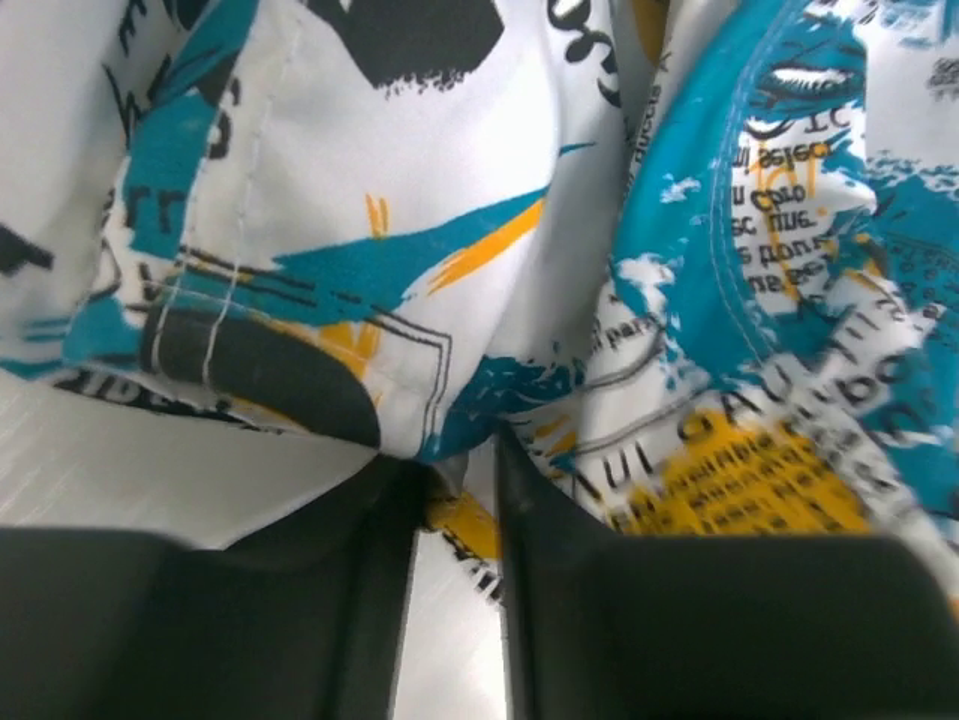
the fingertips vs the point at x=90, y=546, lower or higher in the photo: higher
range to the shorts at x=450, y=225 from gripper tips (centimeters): 6.4
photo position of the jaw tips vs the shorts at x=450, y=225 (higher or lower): lower
